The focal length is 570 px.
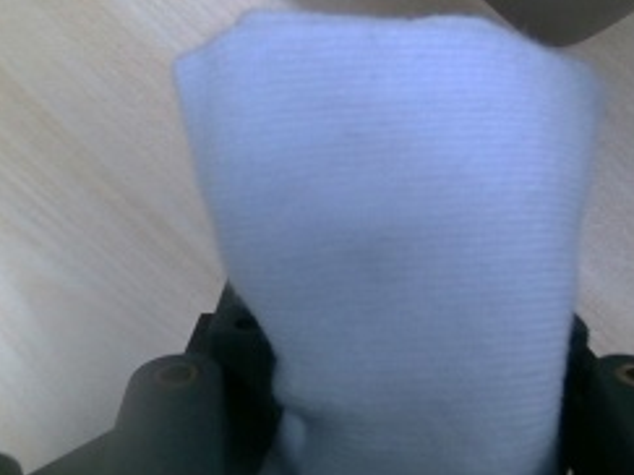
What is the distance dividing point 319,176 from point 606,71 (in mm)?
100

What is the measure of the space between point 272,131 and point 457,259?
0.026 metres

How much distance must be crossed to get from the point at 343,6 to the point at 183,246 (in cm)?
7.0

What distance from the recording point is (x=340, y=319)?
0.069 m

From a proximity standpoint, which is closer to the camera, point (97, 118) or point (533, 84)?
point (533, 84)

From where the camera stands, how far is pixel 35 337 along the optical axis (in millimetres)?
148

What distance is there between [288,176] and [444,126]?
0.018m

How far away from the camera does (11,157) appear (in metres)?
0.146

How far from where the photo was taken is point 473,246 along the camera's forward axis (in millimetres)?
65

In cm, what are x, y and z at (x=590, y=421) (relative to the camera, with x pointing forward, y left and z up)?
(7.0, -3.4, -2.3)

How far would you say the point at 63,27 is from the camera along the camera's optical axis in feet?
0.470

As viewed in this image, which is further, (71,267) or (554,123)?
(71,267)

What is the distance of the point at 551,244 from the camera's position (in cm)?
6.7

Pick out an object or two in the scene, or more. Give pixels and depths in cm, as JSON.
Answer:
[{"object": "sock", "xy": [397, 277], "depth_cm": 6.6}]

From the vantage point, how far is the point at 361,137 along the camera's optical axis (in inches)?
2.51

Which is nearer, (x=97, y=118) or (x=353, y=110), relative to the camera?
(x=353, y=110)

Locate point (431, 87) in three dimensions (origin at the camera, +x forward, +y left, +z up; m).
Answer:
(0.063, -0.013, 0.017)

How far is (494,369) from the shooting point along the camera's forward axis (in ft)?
0.220
